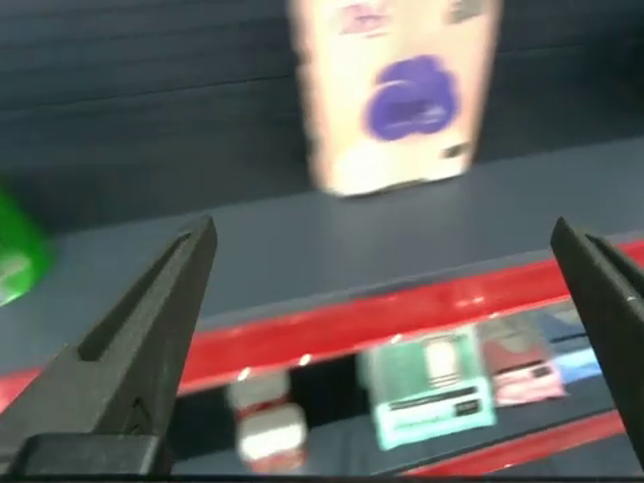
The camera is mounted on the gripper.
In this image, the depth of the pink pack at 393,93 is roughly 14.2 inches.
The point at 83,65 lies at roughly 18.9 inches from the camera.
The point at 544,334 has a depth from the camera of 28.3 inches.
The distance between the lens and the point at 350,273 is 13.7 inches.
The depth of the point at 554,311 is 29.6 inches.
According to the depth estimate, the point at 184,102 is 20.6 inches from the camera.
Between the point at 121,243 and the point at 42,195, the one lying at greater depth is the point at 42,195.
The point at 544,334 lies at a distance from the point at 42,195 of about 29.2 inches.
